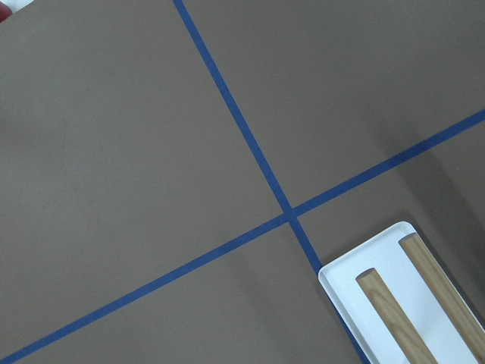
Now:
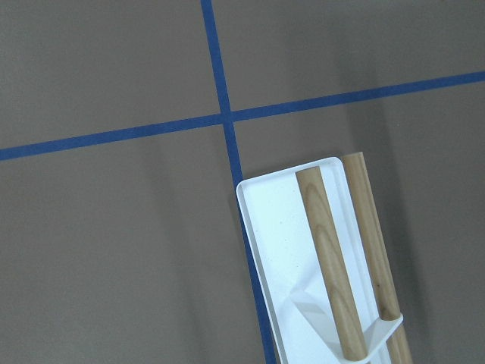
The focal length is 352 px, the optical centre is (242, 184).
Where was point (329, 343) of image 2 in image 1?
out of view
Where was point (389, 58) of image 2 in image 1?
[424, 110]
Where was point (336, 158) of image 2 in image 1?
[404, 222]
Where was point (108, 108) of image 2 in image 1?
[194, 238]
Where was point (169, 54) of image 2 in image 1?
[227, 178]
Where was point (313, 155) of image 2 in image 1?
[381, 224]
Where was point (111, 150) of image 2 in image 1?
[205, 272]
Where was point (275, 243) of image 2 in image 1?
[372, 318]
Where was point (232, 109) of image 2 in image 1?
[292, 206]
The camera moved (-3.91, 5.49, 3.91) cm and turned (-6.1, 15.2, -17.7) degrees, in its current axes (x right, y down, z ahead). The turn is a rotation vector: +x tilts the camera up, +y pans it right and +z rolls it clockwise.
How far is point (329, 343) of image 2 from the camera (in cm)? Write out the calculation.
In image 1: out of view, so can't triangulate
Depth ≈ 23.6 cm
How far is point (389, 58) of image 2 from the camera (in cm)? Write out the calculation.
In image 1: (424, 110)
Lens distortion: small
Without the rotation = (424, 110) rotated by (6.1, -15.2, 17.7) degrees = (339, 121)
Disparity in y = 121 - 58 = 63 px
Pixels from centre = 121 - 184 = -63 px
Depth = (focal length × move down - pixels from centre × move ahead) / disparity = (352 × 5.49 - (-63) × 3.91) / 63 = (1932.48 - (-246.33)) / 63 = 2178.81 / 63 = 34.6 cm
